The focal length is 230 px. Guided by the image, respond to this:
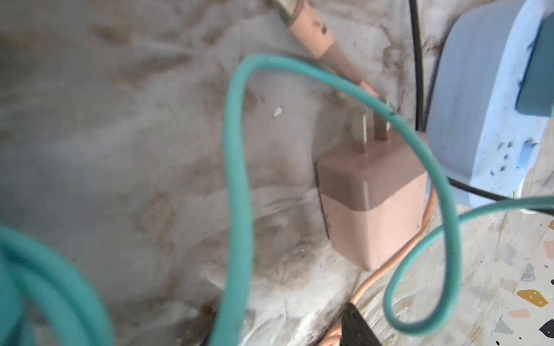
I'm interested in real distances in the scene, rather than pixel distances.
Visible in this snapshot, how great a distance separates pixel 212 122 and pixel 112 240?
0.141 feet

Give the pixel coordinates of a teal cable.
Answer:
[241, 192]

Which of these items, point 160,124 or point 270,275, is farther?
point 270,275

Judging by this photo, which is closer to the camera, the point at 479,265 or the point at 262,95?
the point at 262,95

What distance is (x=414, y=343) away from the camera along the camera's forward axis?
0.205 metres

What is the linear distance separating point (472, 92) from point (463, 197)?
4.9 cm

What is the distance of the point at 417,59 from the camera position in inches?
4.01

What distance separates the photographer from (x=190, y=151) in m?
0.072

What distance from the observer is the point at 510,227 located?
273 mm

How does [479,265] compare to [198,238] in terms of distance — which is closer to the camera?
[198,238]

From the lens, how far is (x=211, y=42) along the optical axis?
6.9cm

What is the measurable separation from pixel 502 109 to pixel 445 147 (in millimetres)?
26

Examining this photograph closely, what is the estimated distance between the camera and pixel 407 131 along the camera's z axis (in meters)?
0.072

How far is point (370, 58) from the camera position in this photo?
99mm

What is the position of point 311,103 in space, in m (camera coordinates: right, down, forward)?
(0.013, -0.024, 0.090)

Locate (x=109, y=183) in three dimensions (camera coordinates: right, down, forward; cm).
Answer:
(-4.5, 0.3, 6.4)

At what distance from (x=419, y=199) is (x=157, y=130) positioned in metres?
0.099

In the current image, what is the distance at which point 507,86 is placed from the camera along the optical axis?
103 millimetres
